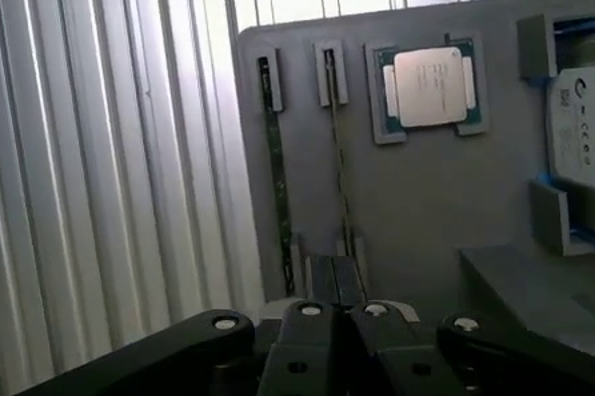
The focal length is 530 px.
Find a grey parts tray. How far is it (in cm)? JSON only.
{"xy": [435, 191], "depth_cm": 31.0}
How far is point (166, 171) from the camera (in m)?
0.32
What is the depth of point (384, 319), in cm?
10.9
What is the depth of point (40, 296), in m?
0.33
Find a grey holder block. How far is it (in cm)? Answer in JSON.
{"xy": [548, 203], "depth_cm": 28.4}
